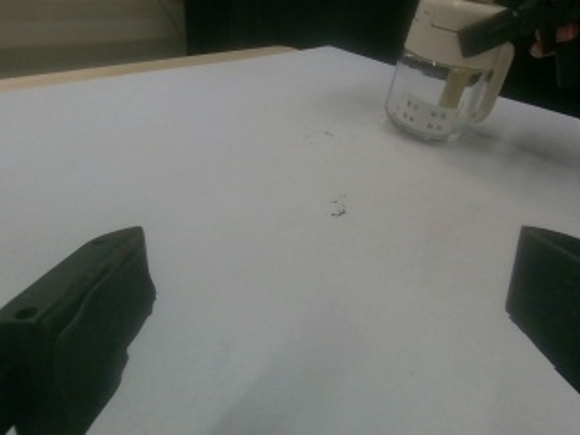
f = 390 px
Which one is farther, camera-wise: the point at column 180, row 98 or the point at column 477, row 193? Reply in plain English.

Checking the point at column 180, row 98 against the point at column 477, row 193, the farther from the camera turns out to be the point at column 180, row 98.

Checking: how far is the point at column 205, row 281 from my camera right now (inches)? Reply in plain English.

The point at column 205, row 281 sits 7.5 inches from the camera.

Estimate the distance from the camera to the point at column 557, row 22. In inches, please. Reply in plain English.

From where the picture was taken, the point at column 557, row 22 is about 11.9 inches away.

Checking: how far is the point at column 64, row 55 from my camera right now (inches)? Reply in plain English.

The distance between the camera and the point at column 64, row 55 comes out to 54.7 inches.

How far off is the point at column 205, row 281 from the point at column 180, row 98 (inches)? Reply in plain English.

Taking depth into account, the point at column 180, row 98 and the point at column 205, row 281 are 10.1 inches apart.

